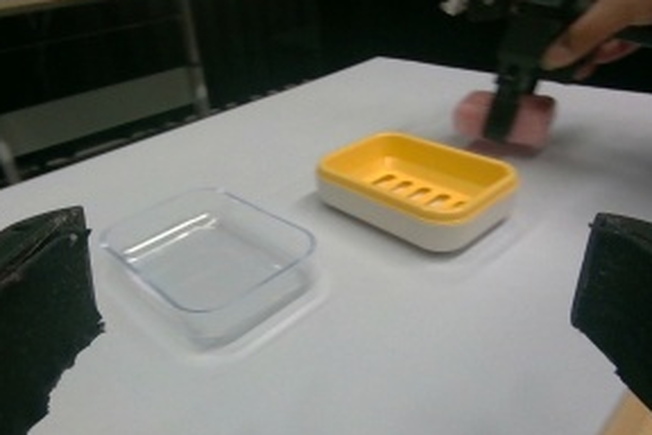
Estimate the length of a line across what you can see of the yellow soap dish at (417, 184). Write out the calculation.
Actual size ≈ 13.5 cm
Edge pixels: (319, 163), (504, 217)
Size in pixels = √((504 − 319)² + (217 − 163)²) = 193 px
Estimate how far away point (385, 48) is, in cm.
141.7
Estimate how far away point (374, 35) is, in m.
1.463
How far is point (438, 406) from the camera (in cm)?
22.4
